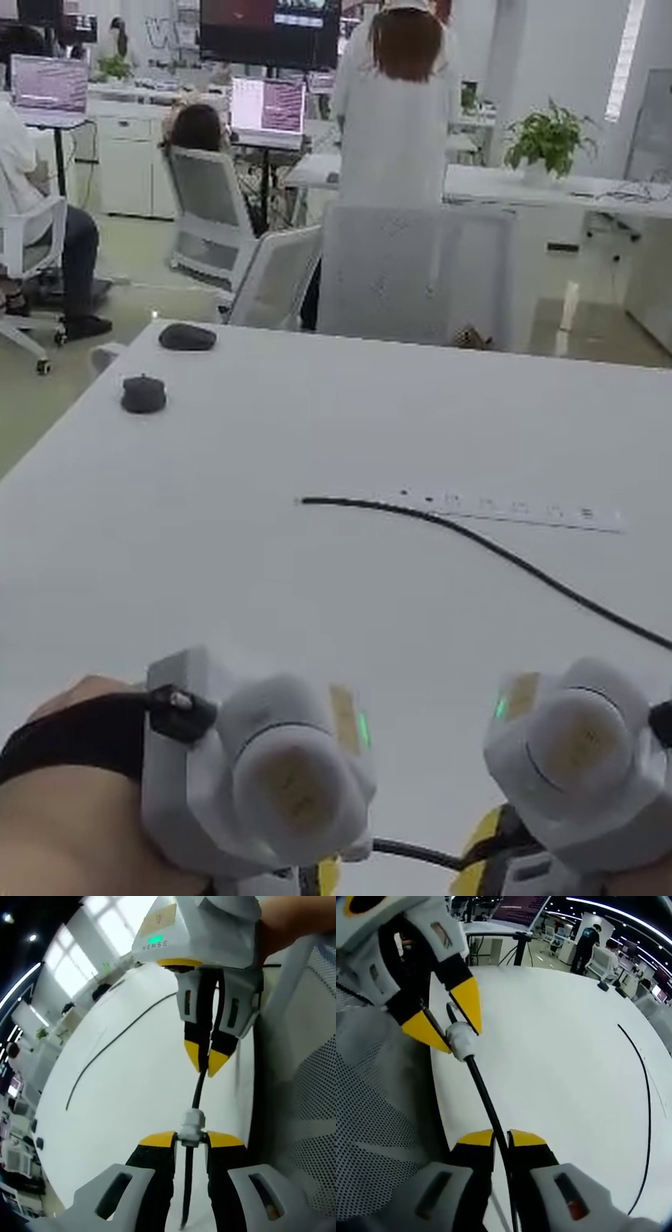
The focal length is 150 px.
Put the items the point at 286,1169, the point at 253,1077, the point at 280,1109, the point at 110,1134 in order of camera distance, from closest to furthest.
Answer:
the point at 286,1169 < the point at 280,1109 < the point at 253,1077 < the point at 110,1134

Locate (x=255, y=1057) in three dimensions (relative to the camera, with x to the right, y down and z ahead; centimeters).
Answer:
(15.2, -1.2, 22.8)

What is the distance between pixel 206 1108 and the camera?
22.2 cm

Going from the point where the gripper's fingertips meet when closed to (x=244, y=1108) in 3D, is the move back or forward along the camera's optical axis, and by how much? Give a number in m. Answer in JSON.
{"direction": "forward", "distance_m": 0.079}

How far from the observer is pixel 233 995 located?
97 mm

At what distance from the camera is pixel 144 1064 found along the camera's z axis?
35.0 centimetres

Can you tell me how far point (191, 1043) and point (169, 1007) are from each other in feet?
1.098

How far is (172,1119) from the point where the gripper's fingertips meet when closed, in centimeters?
13.3

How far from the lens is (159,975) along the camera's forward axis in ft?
2.368

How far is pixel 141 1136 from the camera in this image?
0.250 m

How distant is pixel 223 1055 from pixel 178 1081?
151mm

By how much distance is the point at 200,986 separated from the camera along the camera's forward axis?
0.123 meters

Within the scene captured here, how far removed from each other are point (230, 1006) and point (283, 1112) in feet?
0.547

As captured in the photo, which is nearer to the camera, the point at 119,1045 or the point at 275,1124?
the point at 275,1124

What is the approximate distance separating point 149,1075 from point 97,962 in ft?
10.177

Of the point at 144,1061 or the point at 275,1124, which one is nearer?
the point at 275,1124

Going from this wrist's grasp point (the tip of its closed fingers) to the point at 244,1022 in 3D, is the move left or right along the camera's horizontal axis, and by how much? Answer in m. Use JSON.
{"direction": "right", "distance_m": 0.038}

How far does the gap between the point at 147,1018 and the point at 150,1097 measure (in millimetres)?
281

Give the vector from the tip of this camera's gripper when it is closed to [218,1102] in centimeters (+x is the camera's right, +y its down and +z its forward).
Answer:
(5.8, 0.2, 10.4)

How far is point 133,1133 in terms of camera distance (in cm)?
26.1

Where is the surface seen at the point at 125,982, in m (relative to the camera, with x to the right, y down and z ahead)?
(-0.362, -0.648, 1.035)

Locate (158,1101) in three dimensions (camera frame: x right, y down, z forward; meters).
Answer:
(-0.019, 0.070, 0.274)

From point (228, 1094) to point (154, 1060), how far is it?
0.603 ft

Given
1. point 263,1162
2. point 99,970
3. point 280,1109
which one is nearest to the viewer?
point 263,1162

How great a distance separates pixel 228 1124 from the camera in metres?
0.192

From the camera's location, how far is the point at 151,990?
62.1 cm
